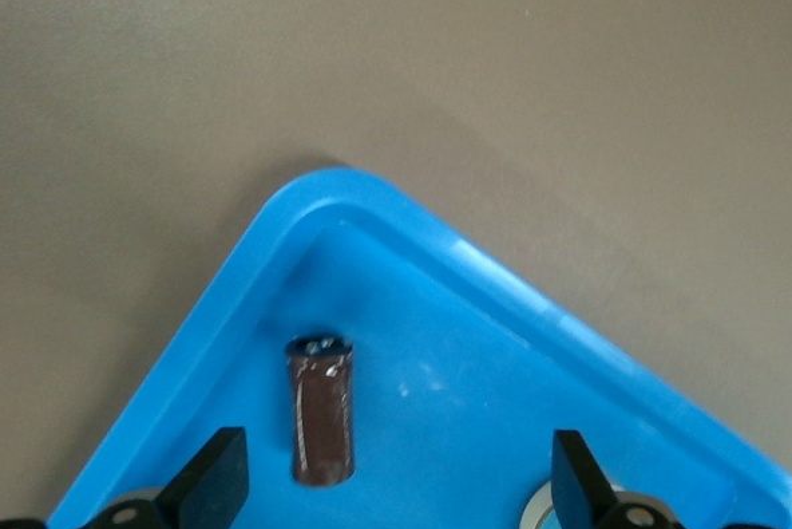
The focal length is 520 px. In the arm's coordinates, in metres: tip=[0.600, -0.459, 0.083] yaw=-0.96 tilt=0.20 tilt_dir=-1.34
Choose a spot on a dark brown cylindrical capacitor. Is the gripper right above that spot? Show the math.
Dark brown cylindrical capacitor: at (319, 359)
Where the gripper would land: (377, 364)
Gap right in the image ~ -0.027 m
Gap up in the image ~ 0.014 m
Image right, in the arm's axes = (cos(yaw), sin(yaw)) = (cos(-0.96), sin(-0.96)) = (0.574, -0.819)
Image up, in the arm's axes = (-sin(yaw), cos(yaw)) = (0.819, 0.574)
Move = gap right * image right + gap up * image up = -0.027 * (0.574, -0.819) + 0.014 * (0.819, 0.574) = (-0.004, 0.030) m
Target = tip + move = (0.600, -0.459) + (-0.004, 0.030) = (0.596, -0.429) m
Distance to move = sqrt((-0.004)**2 + 0.030**2) = 0.030 m
Lined up (within 0.02 m)? 0.030 >= 0.02, so no
